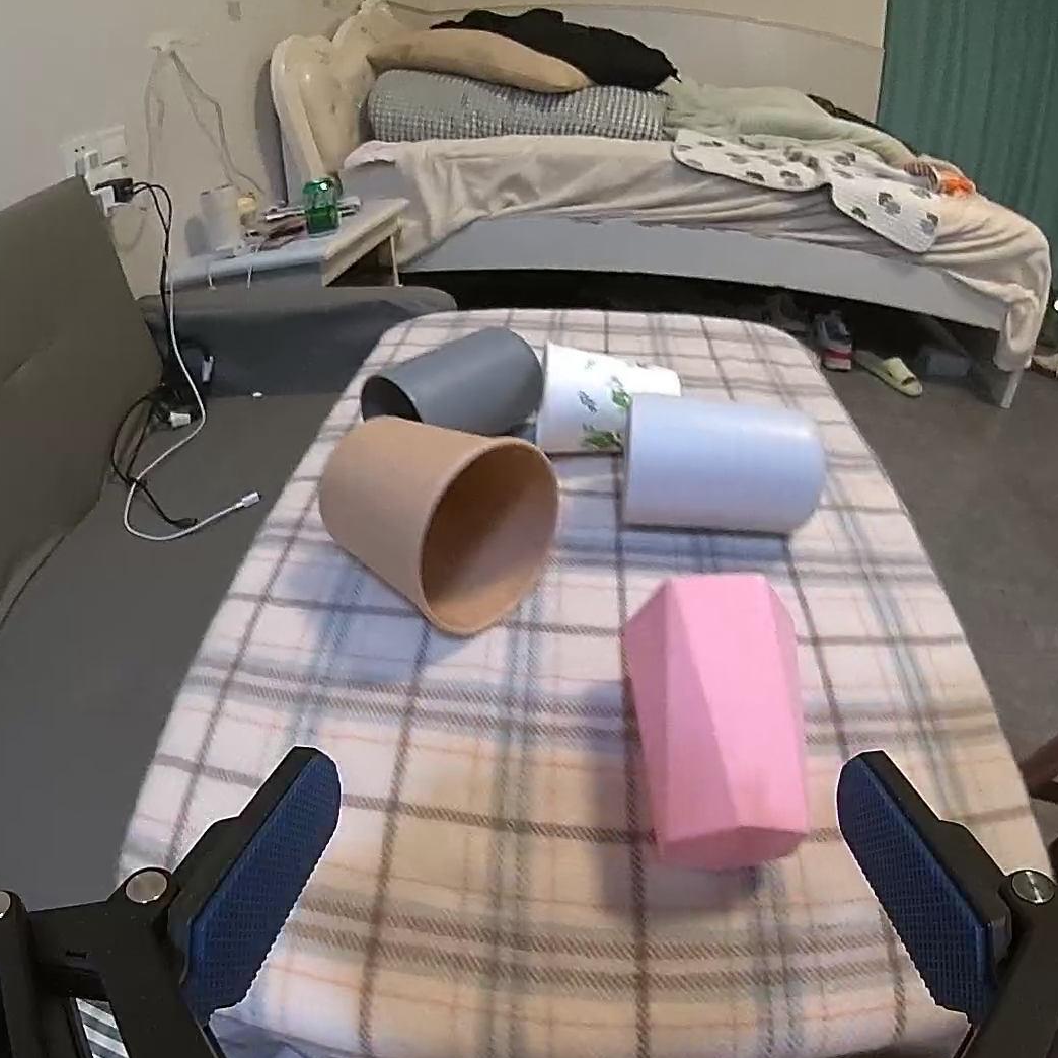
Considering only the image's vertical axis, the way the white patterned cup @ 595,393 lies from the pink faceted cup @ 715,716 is up.
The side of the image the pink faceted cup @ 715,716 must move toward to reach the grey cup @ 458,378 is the left.
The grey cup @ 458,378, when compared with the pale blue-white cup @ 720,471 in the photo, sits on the left.
